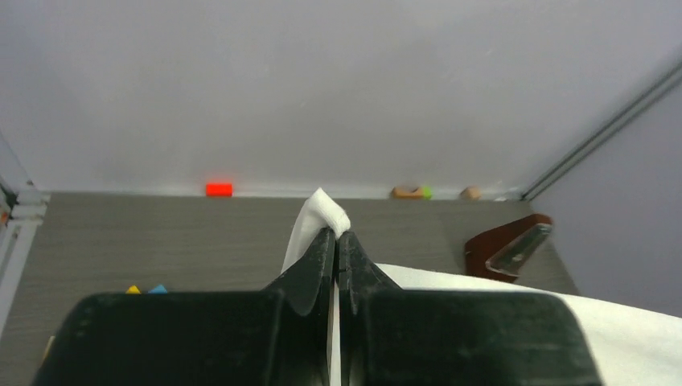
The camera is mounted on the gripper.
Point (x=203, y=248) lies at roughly 63.2 cm from the camera.
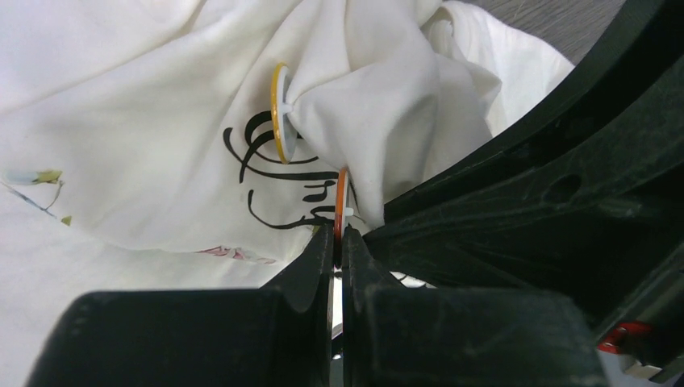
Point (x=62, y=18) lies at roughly 12.2 cm from the camera.
